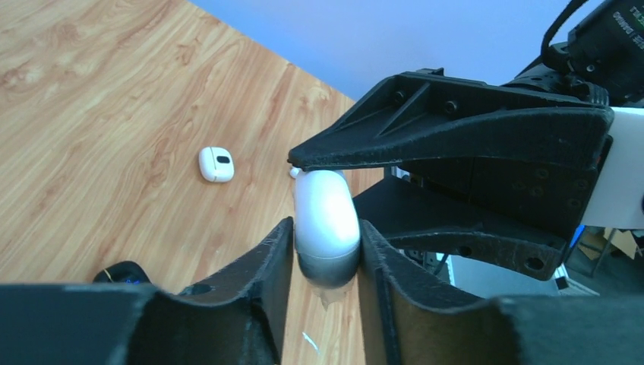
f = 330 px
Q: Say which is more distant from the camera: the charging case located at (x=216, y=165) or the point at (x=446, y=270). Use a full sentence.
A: Looking at the charging case located at (x=216, y=165) and the point at (x=446, y=270), the one further back is the point at (x=446, y=270).
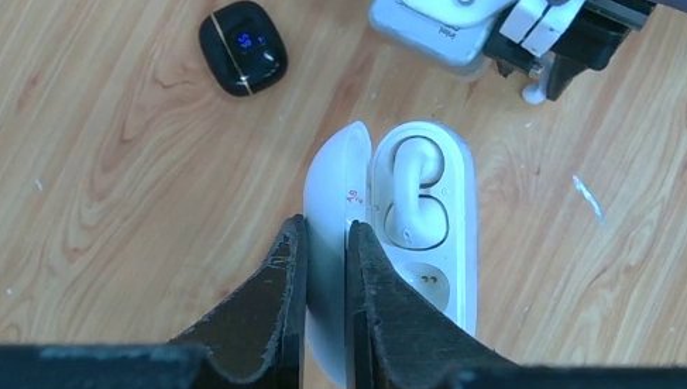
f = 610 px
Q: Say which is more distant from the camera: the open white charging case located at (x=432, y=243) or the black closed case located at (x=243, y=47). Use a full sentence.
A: Looking at the open white charging case located at (x=432, y=243) and the black closed case located at (x=243, y=47), the one further back is the black closed case.
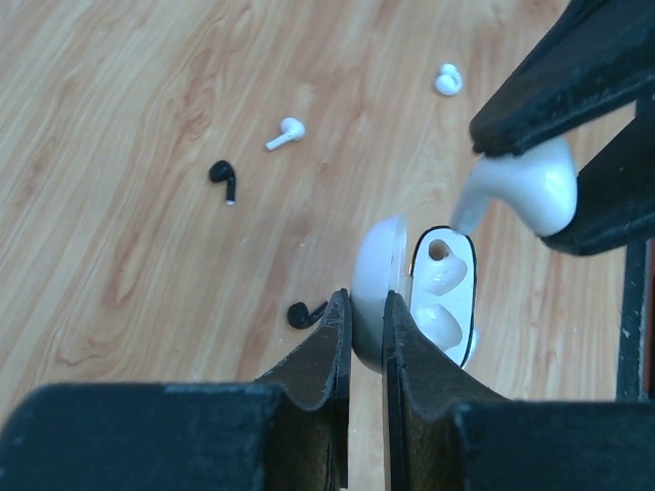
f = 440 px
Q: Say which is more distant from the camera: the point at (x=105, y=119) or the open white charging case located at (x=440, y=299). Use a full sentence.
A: Looking at the point at (x=105, y=119) and the open white charging case located at (x=440, y=299), the one further back is the point at (x=105, y=119).
